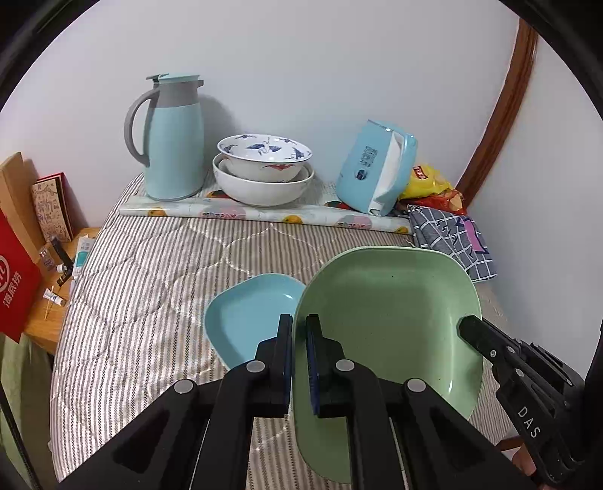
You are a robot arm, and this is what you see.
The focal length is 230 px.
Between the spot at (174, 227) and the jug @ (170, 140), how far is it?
15.4 cm
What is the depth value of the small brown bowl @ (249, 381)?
I don't see any small brown bowl in this image.
